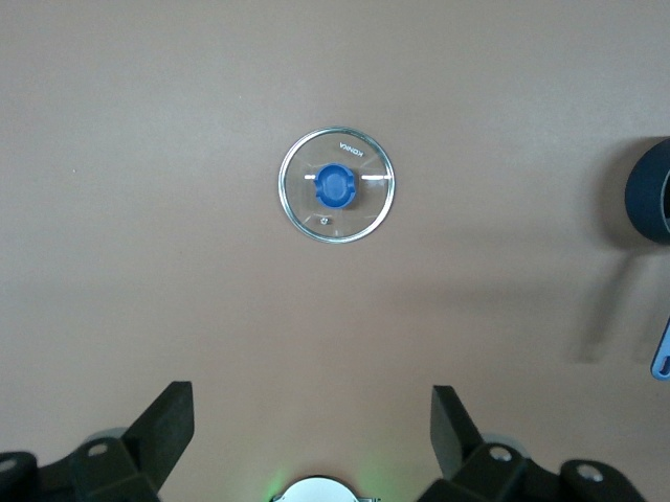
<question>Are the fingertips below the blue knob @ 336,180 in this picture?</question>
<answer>Yes.</answer>
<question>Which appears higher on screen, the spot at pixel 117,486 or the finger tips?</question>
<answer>In the shot, the finger tips appear higher than the spot at pixel 117,486.</answer>
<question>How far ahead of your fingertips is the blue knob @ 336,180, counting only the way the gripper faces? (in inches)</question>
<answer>The gripper's remaining advance to be level with the blue knob @ 336,180 is 15.7 in.</answer>
